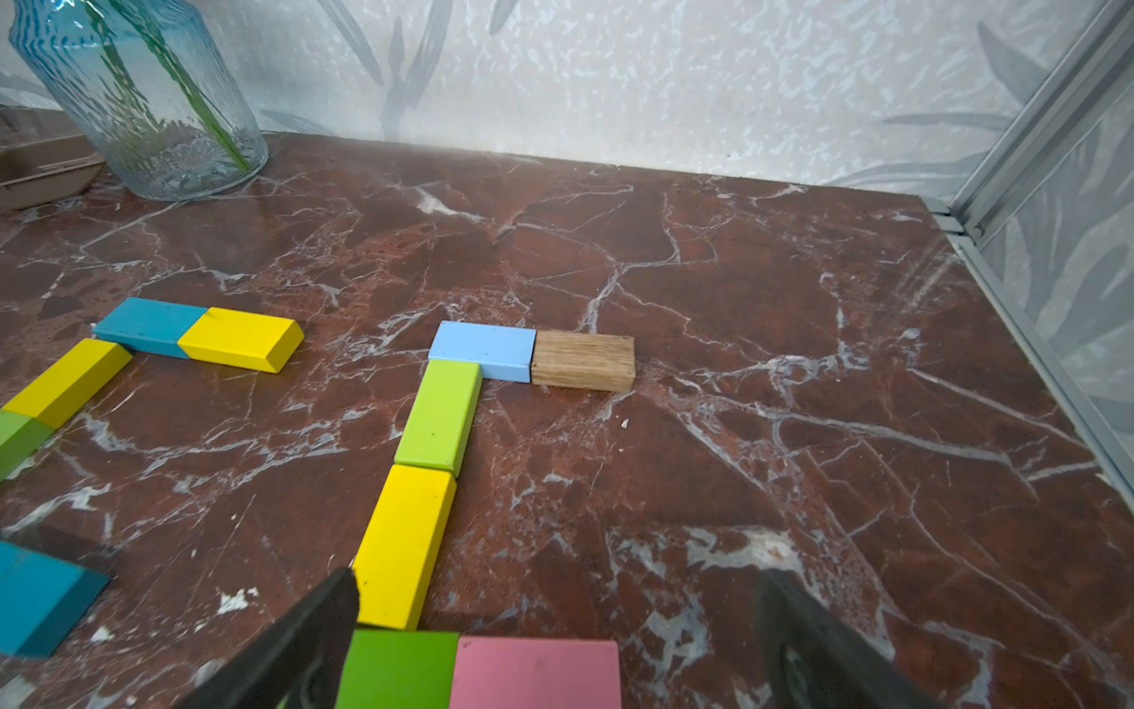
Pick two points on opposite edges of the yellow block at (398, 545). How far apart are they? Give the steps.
True span: about 3.3 cm
Edges: (364, 536), (436, 556)
Span in the image = sqrt((436 - 364)^2 + (556 - 536)^2) = 75 px
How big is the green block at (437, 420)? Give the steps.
True span: about 5.9 cm
Edges: (426, 467), (452, 362)
Span in the image = sqrt((452 - 426)^2 + (467 - 362)^2) = 108 px
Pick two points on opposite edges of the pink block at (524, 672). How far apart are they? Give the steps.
True span: about 6.1 cm
Edges: (454, 672), (618, 672)
Span in the image = 618 - 454 = 164 px
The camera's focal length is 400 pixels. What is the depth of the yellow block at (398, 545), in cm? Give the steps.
Distance from the camera = focal length * true span / span in the image = 400 * 3.3 / 75 = 17.6 cm
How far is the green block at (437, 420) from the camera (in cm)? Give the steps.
Distance from the camera = focal length * true span / span in the image = 400 * 5.9 / 108 = 21.9 cm
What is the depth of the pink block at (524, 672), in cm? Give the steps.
Distance from the camera = focal length * true span / span in the image = 400 * 6.1 / 164 = 14.9 cm
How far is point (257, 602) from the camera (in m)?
0.17
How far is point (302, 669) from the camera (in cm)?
7.5
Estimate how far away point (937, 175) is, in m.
0.38
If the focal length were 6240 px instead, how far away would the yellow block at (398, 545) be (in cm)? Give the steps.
Distance from the camera = focal length * true span / span in the image = 6240 * 3.3 / 75 = 274.6 cm
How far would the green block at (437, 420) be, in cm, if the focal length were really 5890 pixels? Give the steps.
Distance from the camera = focal length * true span / span in the image = 5890 * 5.9 / 108 = 321.8 cm
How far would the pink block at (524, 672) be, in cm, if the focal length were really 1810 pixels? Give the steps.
Distance from the camera = focal length * true span / span in the image = 1810 * 6.1 / 164 = 67.3 cm
